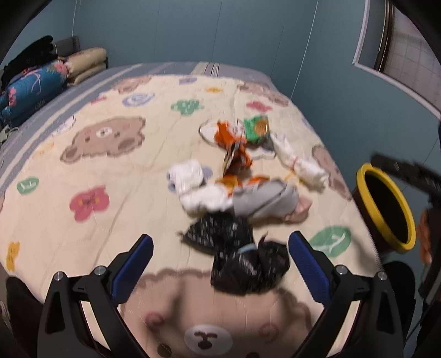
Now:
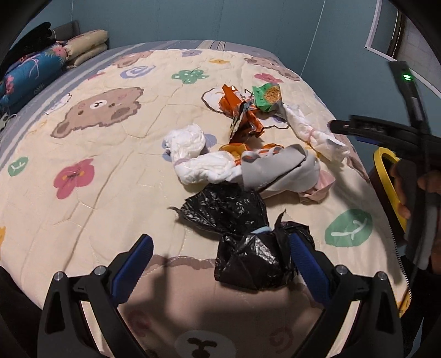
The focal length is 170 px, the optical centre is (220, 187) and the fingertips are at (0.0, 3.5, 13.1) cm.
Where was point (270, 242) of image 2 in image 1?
[254, 258]
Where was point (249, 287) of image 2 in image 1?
[238, 292]
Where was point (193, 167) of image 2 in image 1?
[194, 200]
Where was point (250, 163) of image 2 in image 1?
[240, 197]
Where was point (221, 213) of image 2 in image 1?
[217, 235]
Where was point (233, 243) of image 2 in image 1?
[225, 257]
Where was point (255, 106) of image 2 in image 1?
[245, 140]
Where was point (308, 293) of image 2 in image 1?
[292, 295]
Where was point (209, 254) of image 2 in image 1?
[209, 267]
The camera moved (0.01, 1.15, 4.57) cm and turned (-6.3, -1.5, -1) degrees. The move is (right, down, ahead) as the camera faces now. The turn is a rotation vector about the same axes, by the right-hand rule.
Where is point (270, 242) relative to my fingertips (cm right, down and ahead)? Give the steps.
Match in image 1: (254, 258)
Lens distortion: small
Corrected for the turn = (254, 258) rotated by (6.3, 1.5, 1) degrees = (256, 238)
Disparity in x = 256 − 270 = -14 px
Pixels from centre = 256 − 220 = 36 px
Depth = (focal length × move right − pixels from centre × move ahead) / disparity = (170 × 0.01 − 36 × 4.57) / (-14) = (1.7 − 164.52) / (-14) = -162.82 / (-14) = 11.6 cm
Right of the camera ≈ 3.6 cm
Down from the camera ≈ 4.1 cm
From the fingertips = (right, down, depth) − fingertips = (3.6, 4.1, 11.6) − (0.0, 3.5, 13.1) = (3.6, 0.6, -1.5) cm
Between the fingers? maybe
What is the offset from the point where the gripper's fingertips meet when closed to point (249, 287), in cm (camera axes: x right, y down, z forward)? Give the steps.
Match in image 1: (238, 292)
Lens distortion: too large to triangulate
Depth by eye ≈ 11.2 cm
Right of the camera ≈ 2.2 cm
Down from the camera ≈ 7.7 cm
From the fingertips = (right, down, depth) − fingertips = (2.2, 7.7, 11.2) − (0.0, 3.5, 13.1) = (2.2, 4.2, -1.9) cm
Between the fingers? no
